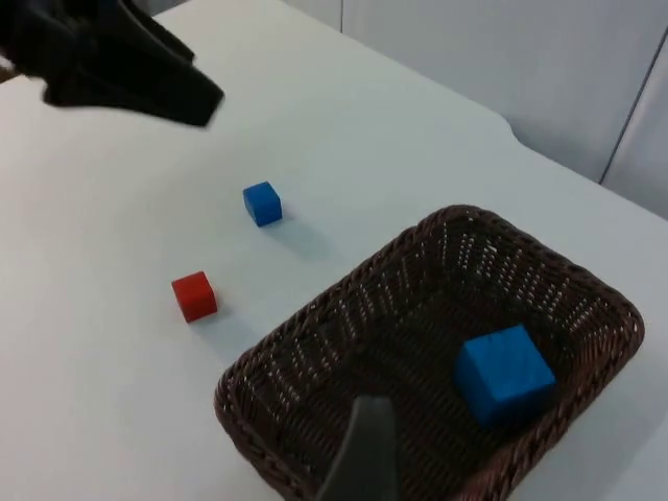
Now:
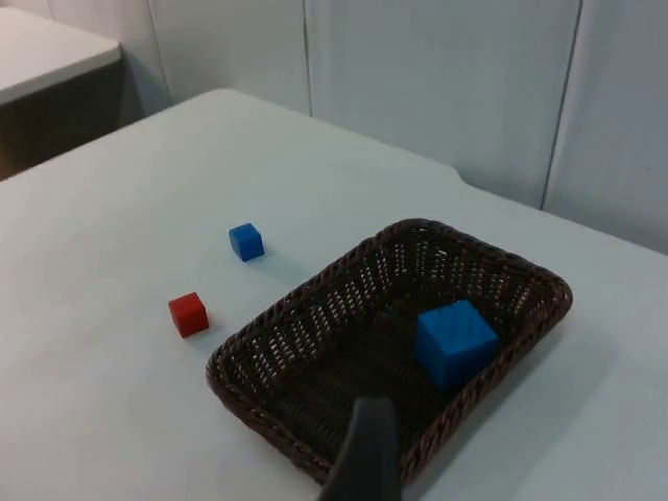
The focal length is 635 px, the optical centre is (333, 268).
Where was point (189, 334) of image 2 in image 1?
[195, 318]
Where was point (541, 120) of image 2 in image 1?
[622, 83]
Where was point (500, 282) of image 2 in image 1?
[558, 294]
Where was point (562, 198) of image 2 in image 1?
[629, 171]
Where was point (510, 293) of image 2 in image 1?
[568, 309]
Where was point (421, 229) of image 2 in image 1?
[470, 218]
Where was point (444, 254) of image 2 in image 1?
[493, 250]
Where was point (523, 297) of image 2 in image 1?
[583, 317]
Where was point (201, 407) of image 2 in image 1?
[207, 417]
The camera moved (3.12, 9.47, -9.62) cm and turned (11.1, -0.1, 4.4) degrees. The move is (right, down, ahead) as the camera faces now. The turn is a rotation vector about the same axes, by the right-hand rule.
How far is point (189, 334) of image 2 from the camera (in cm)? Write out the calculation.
Same point in image 1: (195, 318)
Lens distortion: small
Corrected for the turn = (195, 318) rotated by (-11.1, 0.1, -4.4) degrees = (200, 456)
Disparity in y = 456 - 334 = 122 px
Pixels from centre = 456 - 268 = 188 px
Depth = (focal length * move down - pixels from centre * move ahead) / disparity = (635 * 9.47 - 188 * (-9.62)) / 122 = (6013.45 - (-1808.56)) / 122 = 7822.01 / 122 = 64.1 cm
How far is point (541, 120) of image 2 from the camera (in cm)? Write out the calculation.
Same point in image 1: (622, 83)
Lens distortion: small
Corrected for the turn = (622, 83) rotated by (-11.1, 0.1, -4.4) degrees = (602, 190)
Disparity in y = 190 - 120 = 70 px
Pixels from centre = 190 - 268 = -78 px
Depth = (focal length * move down - pixels from centre * move ahead) / disparity = (635 * 9.47 - (-78) * (-9.62)) / 70 = (6013.45 - 750.36) / 70 = 5263.09 / 70 = 75.2 cm
